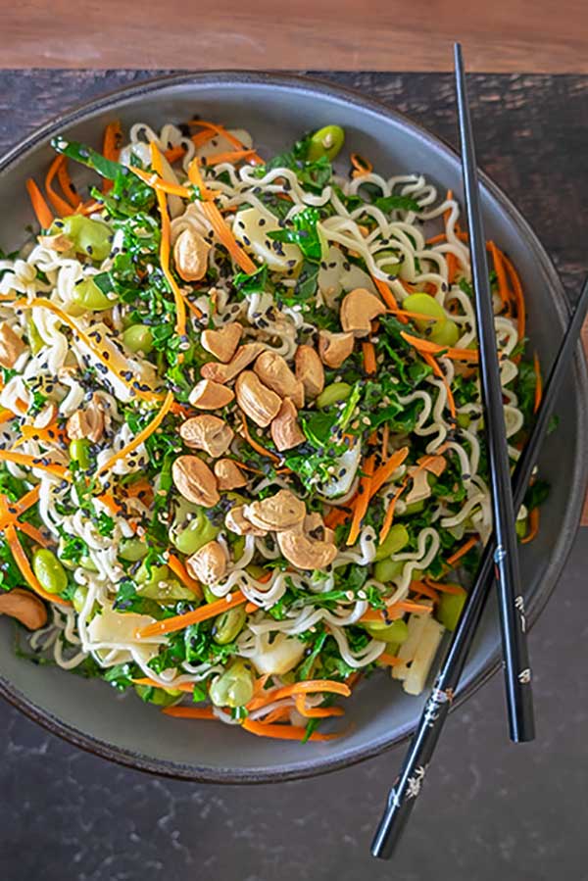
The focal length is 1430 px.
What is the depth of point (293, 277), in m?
0.474
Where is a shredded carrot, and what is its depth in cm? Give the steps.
Pixel: (167, 245)
Endpoints: (151, 141), (180, 335)
Size in pixels = √((180 − 151)² + (335 − 141)²) = 196 px
True size ≈ 6.4 cm
Depth = focal length × true size / size in pixels = 1430 × 6.4 / 196 = 46.7 cm
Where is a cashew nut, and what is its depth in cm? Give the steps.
Pixel: (232, 364)
Endpoints: (204, 378), (264, 346)
Size in pixels = √((264 − 204)² + (378 − 346)²) = 68 px
True size ≈ 2.2 cm
Depth = focal length × true size / size in pixels = 1430 × 2.2 / 68 = 46.3 cm
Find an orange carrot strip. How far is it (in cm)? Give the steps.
Pixel: (191, 616)
Endpoints: (137, 636), (245, 597)
Size in pixels = √((245 − 137)² + (636 − 597)²) = 115 px
True size ≈ 3.8 cm
Depth = focal length × true size / size in pixels = 1430 × 3.8 / 115 = 47.3 cm
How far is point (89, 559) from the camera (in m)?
0.482
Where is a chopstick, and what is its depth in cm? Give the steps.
Pixel: (494, 445)
Endpoints: (460, 48), (523, 739)
Size in pixels = √((523 − 460)² + (739 − 48)²) = 694 px
True size ≈ 22.4 cm
Depth = focal length × true size / size in pixels = 1430 × 22.4 / 694 = 46.2 cm
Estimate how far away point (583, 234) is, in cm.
54.1
